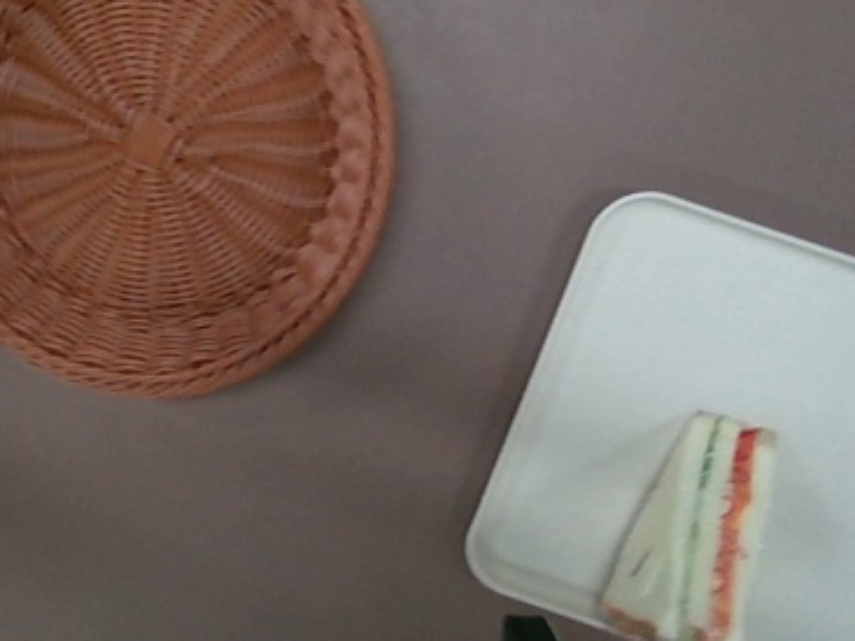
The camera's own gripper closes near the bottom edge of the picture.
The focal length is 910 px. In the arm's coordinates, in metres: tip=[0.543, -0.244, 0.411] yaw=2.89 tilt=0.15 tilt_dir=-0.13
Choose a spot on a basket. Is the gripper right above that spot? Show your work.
Basket: at (143, 127)
Spot straight below the gripper: (385, 302)
Offset right in the picture: about -0.144 m
Offset up in the picture: about 0.107 m
Picture right, in the arm's axes = (cos(yaw), sin(yaw)) = (cos(2.89), sin(2.89)) = (-0.969, 0.249)
Picture up, in the arm's axes = (-sin(yaw), cos(yaw)) = (-0.249, -0.969)
Move = offset right * picture right + offset up * picture up = -0.144 * (-0.969, 0.249) + 0.107 * (-0.249, -0.969) = (0.113, -0.140) m
New position = tip + move = (0.543, -0.244) + (0.113, -0.140) = (0.656, -0.384) m
Length of the move = sqrt(0.113^2 + (-0.140)^2) = 0.180 m
Lined up (within 0.02 m)? 0.180 >= 0.02, so no
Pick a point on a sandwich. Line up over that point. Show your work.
Sandwich: at (693, 539)
Spot straight below the gripper: (385, 302)
Offset right in the picture: about 0.175 m
Offset up in the picture: about -0.121 m
Picture right, in the arm's axes = (cos(yaw), sin(yaw)) = (cos(2.89), sin(2.89)) = (-0.969, 0.249)
Picture up, in the arm's axes = (-sin(yaw), cos(yaw)) = (-0.249, -0.969)
Move = offset right * picture right + offset up * picture up = 0.175 * (-0.969, 0.249) + (-0.121) * (-0.249, -0.969) = (-0.139, 0.161) m
New position = tip + move = (0.543, -0.244) + (-0.139, 0.161) = (0.404, -0.083) m
Length of the move = sqrt((-0.139)^2 + 0.161^2) = 0.213 m
Already lined up (within 0.02 m)? 0.213 >= 0.02, so no
